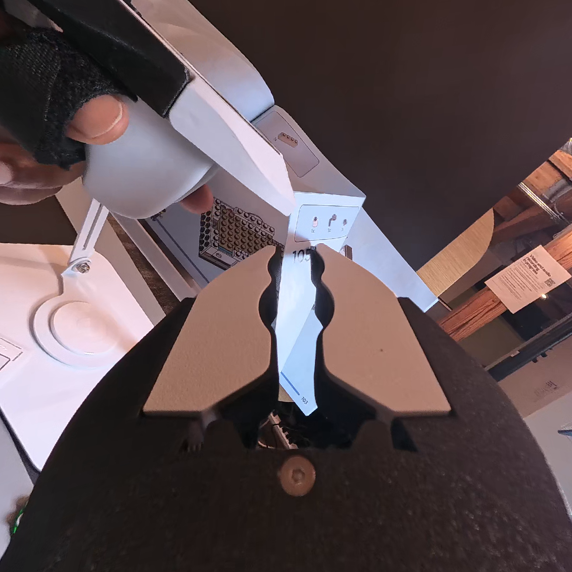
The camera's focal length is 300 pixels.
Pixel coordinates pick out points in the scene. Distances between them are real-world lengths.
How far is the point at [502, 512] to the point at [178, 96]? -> 11.6 centimetres
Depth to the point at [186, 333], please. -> 8.4 centimetres
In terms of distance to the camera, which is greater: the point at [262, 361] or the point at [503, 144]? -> the point at [503, 144]
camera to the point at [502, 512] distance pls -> 4.7 centimetres
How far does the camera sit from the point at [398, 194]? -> 21.7 centimetres
